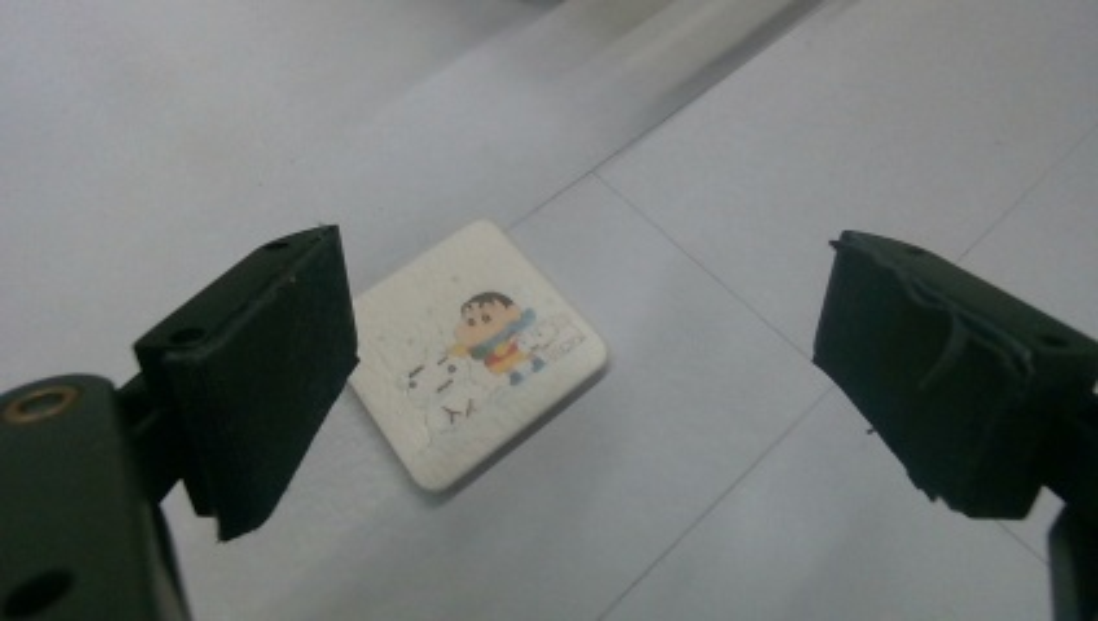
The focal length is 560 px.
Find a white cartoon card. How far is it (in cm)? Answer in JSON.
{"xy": [482, 350], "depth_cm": 14.5}
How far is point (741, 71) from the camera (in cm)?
19.4
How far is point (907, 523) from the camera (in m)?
0.13
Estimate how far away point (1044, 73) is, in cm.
18.6
